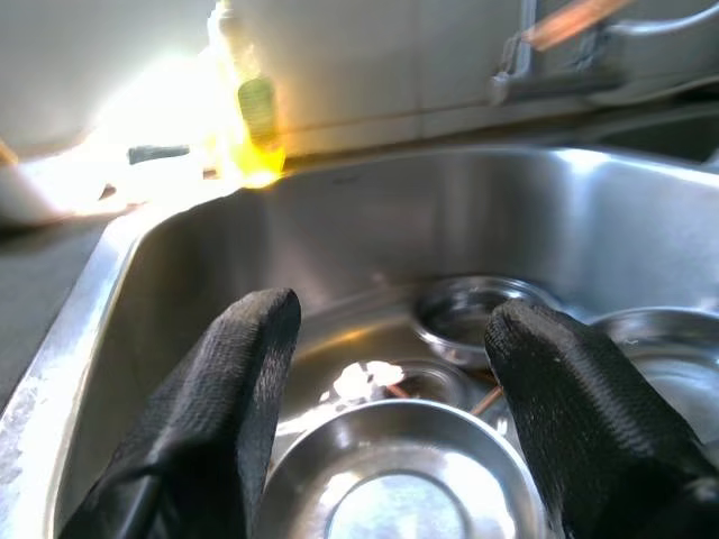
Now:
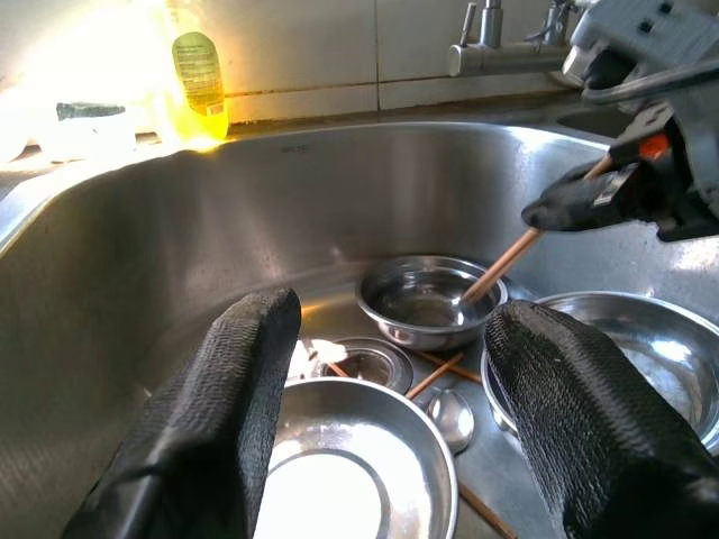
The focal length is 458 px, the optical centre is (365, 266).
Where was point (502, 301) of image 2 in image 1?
hidden
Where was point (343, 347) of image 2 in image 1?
[398, 368]
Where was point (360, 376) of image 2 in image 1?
[417, 396]
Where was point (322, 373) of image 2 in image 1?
[383, 395]
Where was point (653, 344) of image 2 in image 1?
out of view
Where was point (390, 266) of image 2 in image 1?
[440, 288]
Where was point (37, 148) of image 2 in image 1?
[113, 190]
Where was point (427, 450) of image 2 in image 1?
[500, 467]
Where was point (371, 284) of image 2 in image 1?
[422, 306]
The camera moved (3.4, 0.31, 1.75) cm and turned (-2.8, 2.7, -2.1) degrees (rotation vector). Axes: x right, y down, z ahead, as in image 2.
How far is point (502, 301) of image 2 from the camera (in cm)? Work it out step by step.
Same point in image 1: hidden, so can't triangulate
Estimated depth ≈ 48.1 cm
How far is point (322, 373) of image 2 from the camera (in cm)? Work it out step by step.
Same point in image 1: (383, 395)
Lens distortion: small
Corrected for the turn = (383, 395) rotated by (2.8, -2.7, 2.1) degrees = (357, 371)
Shift in x = 357 - 322 = 35 px
Pixels from centre = 357 - 365 = -8 px
Depth = (focal length * move right - pixels from centre * move ahead) / shift = (458 * 3.4 - (-8) * 1.75) / 35 = (1557.2 - (-14)) / 35 = 1571.2 / 35 = 44.9 cm
